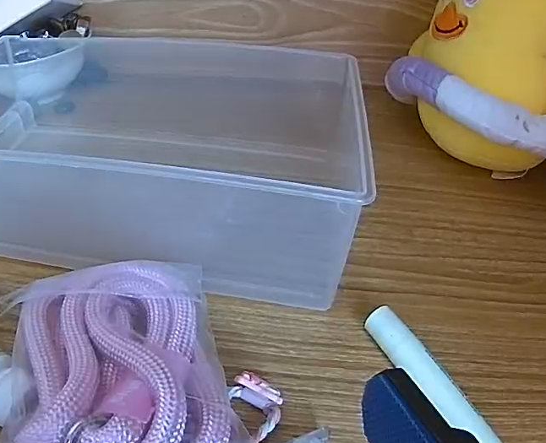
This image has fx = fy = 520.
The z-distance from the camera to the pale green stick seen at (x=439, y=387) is 21.1 centimetres.
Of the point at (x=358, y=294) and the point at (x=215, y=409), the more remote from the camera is the point at (x=358, y=294).
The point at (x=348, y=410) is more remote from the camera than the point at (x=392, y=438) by 11.6 centimetres.
